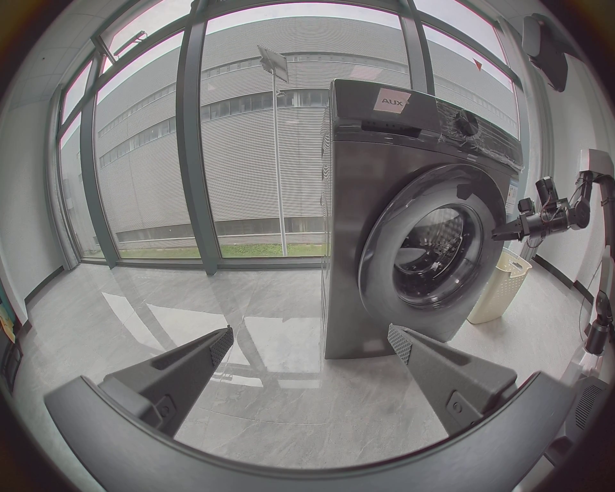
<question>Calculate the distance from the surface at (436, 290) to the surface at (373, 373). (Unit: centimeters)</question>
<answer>approximately 38.3 cm</answer>
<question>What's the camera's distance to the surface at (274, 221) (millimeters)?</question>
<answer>approximately 1121 mm</answer>
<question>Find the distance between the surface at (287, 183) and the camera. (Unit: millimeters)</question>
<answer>approximately 1008 mm</answer>
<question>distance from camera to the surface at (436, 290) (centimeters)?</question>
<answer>approximately 42.0 cm</answer>
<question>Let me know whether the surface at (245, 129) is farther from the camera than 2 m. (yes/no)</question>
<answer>no</answer>
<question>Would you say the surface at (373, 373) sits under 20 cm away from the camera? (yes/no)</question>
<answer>no</answer>
